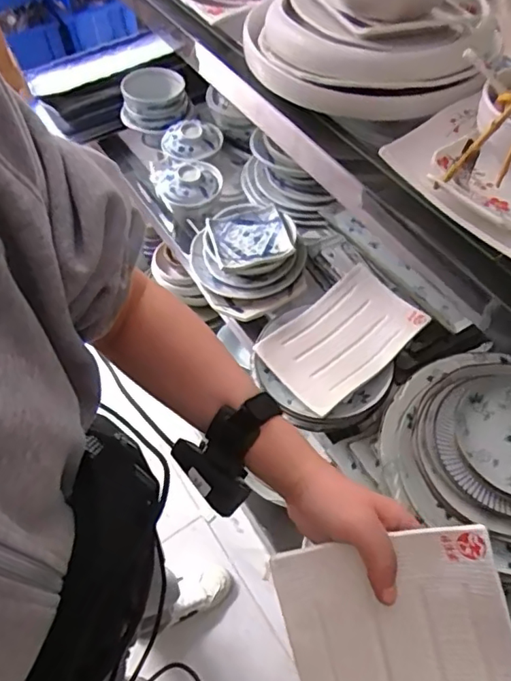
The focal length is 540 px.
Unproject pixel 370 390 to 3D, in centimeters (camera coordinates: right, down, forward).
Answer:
(16.3, 7.1, 76.6)

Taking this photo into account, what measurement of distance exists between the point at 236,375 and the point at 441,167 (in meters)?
0.32

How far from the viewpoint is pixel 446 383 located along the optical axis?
678 millimetres

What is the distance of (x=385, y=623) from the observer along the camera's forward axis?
36.7 centimetres

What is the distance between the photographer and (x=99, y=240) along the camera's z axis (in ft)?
0.95

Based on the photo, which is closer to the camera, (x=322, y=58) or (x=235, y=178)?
(x=322, y=58)

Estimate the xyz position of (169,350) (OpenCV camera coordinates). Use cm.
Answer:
(-6.6, 0.8, 41.6)

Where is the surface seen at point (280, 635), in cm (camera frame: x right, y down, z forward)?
(5.6, 66.1, 121.6)

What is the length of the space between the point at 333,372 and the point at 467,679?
45.2cm

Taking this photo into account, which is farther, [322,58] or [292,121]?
[292,121]

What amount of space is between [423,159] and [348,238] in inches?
13.18

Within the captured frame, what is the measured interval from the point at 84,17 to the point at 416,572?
2.30 meters

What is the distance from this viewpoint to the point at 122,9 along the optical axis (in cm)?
203.4

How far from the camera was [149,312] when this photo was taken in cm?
41.5

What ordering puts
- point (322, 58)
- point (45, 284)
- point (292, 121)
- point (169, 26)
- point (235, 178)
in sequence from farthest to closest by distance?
point (235, 178)
point (169, 26)
point (292, 121)
point (322, 58)
point (45, 284)

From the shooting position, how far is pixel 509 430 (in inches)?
24.47

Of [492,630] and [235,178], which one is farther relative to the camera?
[235,178]

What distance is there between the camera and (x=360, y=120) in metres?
0.64

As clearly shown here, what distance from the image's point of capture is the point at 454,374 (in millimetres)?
685

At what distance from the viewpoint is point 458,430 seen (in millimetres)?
610

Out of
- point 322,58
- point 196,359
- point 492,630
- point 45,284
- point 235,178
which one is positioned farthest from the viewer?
point 235,178

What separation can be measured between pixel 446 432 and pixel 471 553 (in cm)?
28.4

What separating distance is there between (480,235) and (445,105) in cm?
19.4
